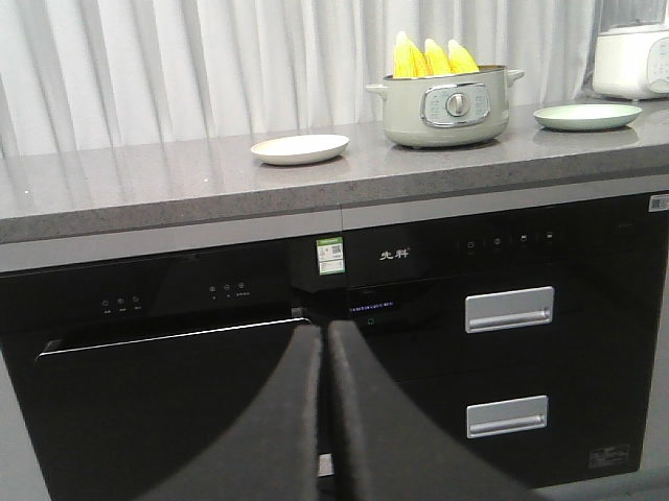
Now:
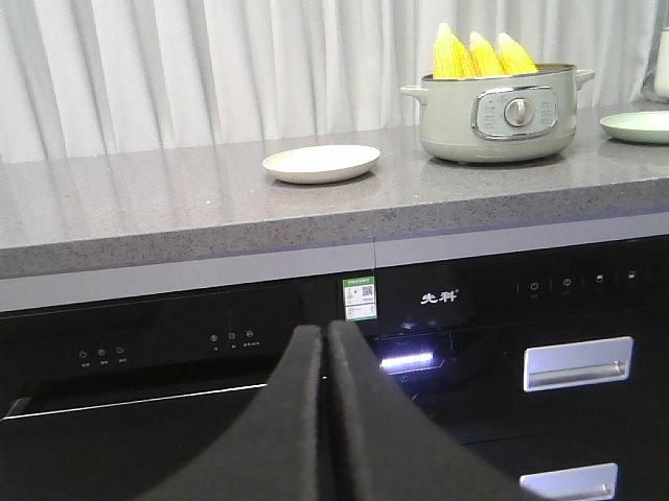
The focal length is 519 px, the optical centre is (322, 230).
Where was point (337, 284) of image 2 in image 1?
[311, 244]
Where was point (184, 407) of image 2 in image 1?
[188, 346]
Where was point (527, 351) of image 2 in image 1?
[467, 298]
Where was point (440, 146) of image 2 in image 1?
[398, 134]
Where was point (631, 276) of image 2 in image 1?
[549, 235]
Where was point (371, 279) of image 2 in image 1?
[339, 239]
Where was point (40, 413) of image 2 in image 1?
[70, 352]
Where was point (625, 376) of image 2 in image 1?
[549, 320]
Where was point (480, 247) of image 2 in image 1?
[426, 213]
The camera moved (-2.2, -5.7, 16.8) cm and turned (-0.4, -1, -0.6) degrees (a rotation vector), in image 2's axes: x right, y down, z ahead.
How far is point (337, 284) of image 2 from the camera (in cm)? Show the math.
In image 1: (311, 244)
Lens distortion: small
Corrected for the turn = (311, 244) rotated by (0.4, 1, 0.6) degrees = (320, 240)
Disparity in y = 240 - 284 = -44 px
Pixels from centre = 240 - 230 = 10 px
Depth = (focal length * move down - pixels from centre * move ahead) / disparity = (519 * (-5.7) - 10 * 16.8) / (-44) = (-2958.3 - 168) / (-44) = -3126.3 / (-44) = 71.1 cm
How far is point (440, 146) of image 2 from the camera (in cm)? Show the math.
In image 1: (398, 134)
Lens distortion: small
Corrected for the turn = (398, 134) rotated by (0.4, 1, 0.6) degrees = (408, 131)
Disparity in x = 408 - 440 = -32 px
Pixels from centre = 408 - 322 = 86 px
Depth = (focal length * move right - pixels from centre * move ahead) / disparity = (519 * (-2.2) - 86 * 16.8) / (-32) = (-1141.8 - 1444.8) / (-32) = -2586.6 / (-32) = 80.8 cm
